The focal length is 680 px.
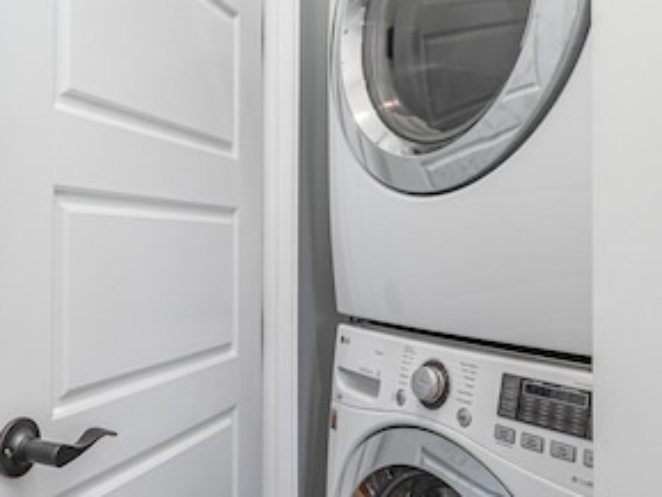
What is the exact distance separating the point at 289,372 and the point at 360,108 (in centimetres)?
57

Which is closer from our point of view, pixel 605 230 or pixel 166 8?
pixel 605 230

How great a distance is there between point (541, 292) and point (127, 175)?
2.01 feet

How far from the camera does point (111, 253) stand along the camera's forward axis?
970 millimetres

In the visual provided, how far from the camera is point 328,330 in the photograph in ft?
5.29

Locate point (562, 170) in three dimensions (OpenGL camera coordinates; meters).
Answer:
(0.29, 0.10, -0.94)

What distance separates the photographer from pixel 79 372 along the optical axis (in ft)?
2.96

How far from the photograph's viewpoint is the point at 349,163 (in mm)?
1270

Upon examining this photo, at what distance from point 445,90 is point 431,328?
0.39 metres

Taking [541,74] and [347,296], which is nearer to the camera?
[541,74]

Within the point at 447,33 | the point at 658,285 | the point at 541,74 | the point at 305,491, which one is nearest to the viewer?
the point at 658,285

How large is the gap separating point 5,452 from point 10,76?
0.46 m

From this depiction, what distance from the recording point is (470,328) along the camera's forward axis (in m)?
1.06

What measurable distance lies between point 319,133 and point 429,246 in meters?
0.57

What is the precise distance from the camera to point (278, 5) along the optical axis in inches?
56.3

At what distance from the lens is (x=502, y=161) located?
100 centimetres

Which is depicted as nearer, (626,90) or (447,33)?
(626,90)

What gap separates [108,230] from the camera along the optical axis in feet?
3.16

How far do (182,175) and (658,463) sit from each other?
80cm

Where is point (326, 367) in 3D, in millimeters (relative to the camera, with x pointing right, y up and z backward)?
(-20, -278, -1609)

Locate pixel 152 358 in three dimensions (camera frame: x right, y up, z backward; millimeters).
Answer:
(-293, -179, -1075)

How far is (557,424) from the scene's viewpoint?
92 centimetres

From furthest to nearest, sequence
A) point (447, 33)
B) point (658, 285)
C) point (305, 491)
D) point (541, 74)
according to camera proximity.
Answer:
point (305, 491), point (447, 33), point (541, 74), point (658, 285)
